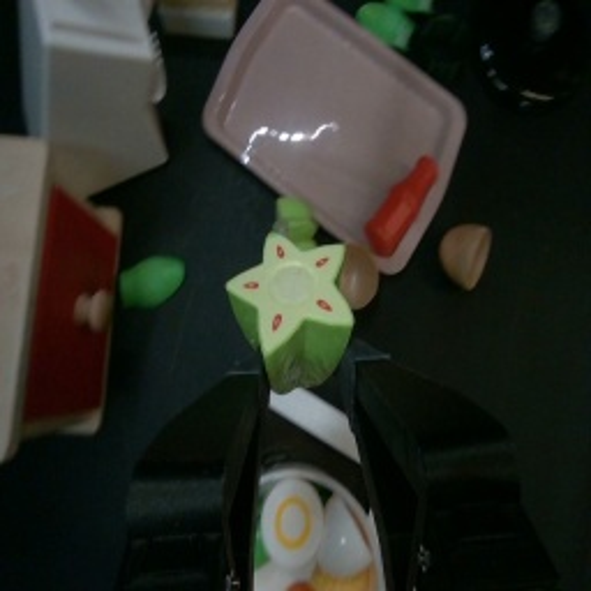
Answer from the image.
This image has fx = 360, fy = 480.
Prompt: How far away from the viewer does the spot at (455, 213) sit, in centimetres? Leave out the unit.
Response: 36.1

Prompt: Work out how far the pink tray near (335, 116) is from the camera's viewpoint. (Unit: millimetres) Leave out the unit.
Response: 367

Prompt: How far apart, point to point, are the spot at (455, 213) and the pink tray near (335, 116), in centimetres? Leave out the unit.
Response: 14.1

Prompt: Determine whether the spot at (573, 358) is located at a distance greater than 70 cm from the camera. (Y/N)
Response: N.

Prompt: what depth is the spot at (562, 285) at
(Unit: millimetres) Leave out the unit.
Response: 354

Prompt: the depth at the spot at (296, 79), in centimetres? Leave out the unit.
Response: 37.2

